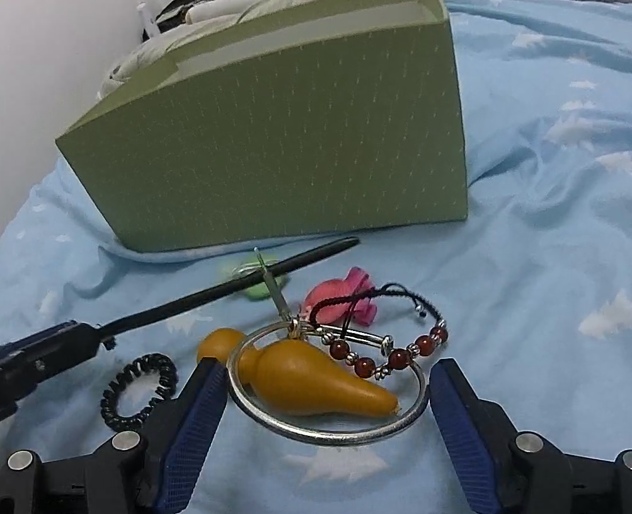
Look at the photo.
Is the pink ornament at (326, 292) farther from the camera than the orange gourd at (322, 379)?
Yep.
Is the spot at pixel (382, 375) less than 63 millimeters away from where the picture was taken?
Nope.
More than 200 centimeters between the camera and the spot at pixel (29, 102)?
Nope.
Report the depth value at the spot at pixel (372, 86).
About 15.6 centimeters.
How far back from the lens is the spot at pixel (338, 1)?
About 26.9 centimeters.
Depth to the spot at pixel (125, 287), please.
About 25.2 centimeters.
